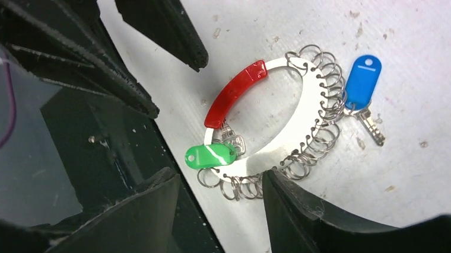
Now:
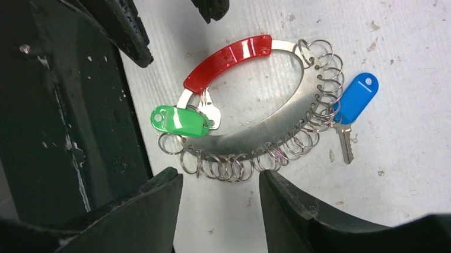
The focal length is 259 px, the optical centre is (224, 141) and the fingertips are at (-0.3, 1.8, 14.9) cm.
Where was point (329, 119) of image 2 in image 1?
[340, 109]
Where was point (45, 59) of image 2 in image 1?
[105, 142]
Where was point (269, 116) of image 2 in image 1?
[284, 127]
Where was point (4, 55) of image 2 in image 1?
[80, 149]
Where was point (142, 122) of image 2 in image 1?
[182, 167]
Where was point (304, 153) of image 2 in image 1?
[330, 148]
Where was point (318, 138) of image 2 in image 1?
[338, 130]
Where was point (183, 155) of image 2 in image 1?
[222, 185]
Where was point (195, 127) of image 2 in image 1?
[223, 157]
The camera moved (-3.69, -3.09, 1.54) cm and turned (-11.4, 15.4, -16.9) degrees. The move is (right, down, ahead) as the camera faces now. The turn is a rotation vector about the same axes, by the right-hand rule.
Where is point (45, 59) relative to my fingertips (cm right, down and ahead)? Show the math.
In image 1: (105, 142)
Lens distortion: small, but the parallax is too slight for a reliable depth
Estimated depth ≈ 23.0 cm
Right of the camera ≈ -16.1 cm
Down from the camera ≈ -7.4 cm
Offset = (right, down, depth) − fingertips = (-16.1, -7.4, 23.0) − (-0.3, 1.8, 14.9) = (-15.8, -9.2, 8.1) cm
Is that point where the fingertips would close? no
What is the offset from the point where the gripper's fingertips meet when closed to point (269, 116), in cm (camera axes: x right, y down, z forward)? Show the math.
In image 1: (284, 127)
Lens distortion: small
Without the rotation = (284, 127) rotated by (11.4, -15.4, 16.9) degrees = (224, 84)
Disparity in x = 224 − 269 = -45 px
Pixels from centre = 224 − 224 = 0 px
Depth = (focal length × move right − pixels from centre × move ahead) / disparity = (259 × (-3.69) − 0 × 1.54) / (-45) = (-955.71 − 0) / (-45) = -955.71 / (-45) = 21.2 cm
Right of the camera = (x − centre x) × depth / focal length = (269 − 224) × 21.2 / 259 = 3.7 cm
Down from the camera = (y − centre y) × depth / focal length = (116 − 141) × 21.2 / 259 = -2.0 cm
Offset = (right, down, depth) − fingertips = (3.7, -2.0, 21.2) − (-0.3, 1.8, 14.9) = (4.0, -3.8, 6.3) cm
Is that point where the fingertips would close? no
